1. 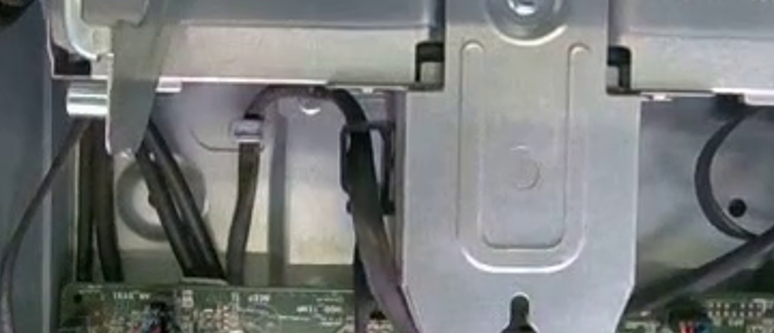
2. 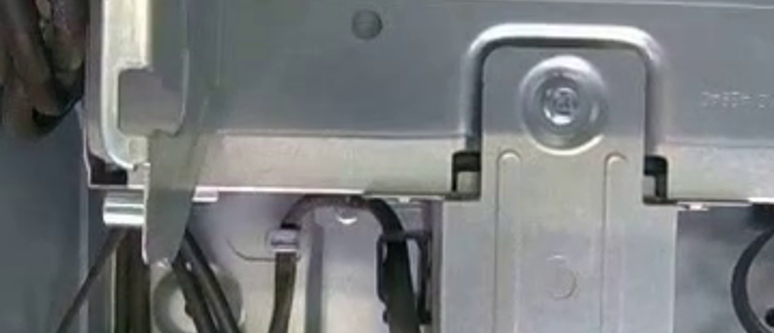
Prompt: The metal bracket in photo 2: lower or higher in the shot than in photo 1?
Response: lower

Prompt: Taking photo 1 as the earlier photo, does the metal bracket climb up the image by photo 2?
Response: no

